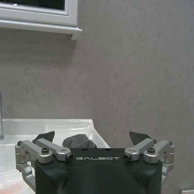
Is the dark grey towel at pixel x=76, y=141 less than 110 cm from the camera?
yes
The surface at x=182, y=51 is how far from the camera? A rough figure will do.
The surface at x=182, y=51 sits about 84 cm away.
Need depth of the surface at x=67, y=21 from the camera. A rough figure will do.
57 cm, roughly.
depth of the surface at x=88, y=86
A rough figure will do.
It's about 73 cm away.
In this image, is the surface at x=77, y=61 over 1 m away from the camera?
no
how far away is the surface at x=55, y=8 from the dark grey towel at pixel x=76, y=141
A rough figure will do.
Close to 50 cm.
